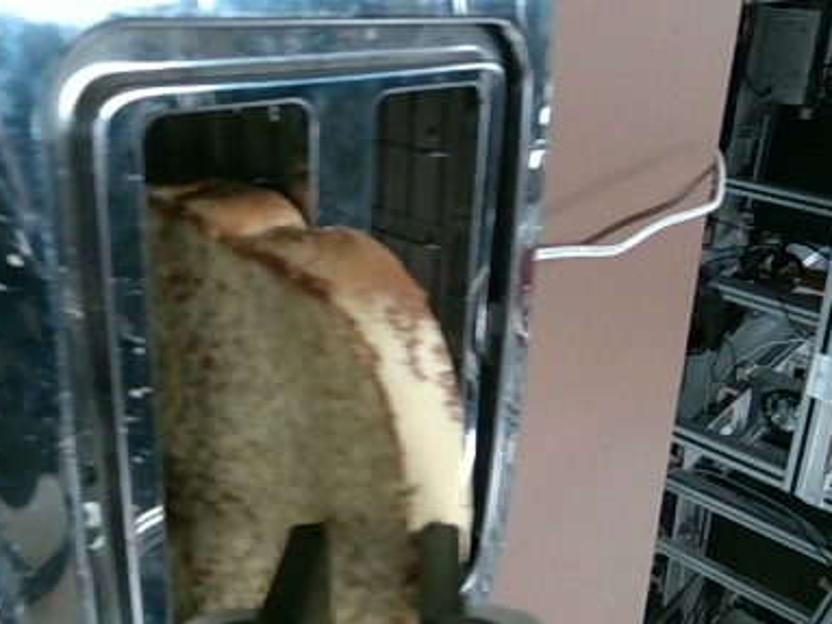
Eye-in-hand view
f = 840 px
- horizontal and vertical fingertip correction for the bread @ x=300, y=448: left: 1.2 cm, up: 2.9 cm
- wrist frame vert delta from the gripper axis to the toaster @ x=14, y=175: up: 7.7 cm
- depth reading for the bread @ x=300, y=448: 14.8 cm
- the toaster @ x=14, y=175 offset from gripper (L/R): left: 5.0 cm
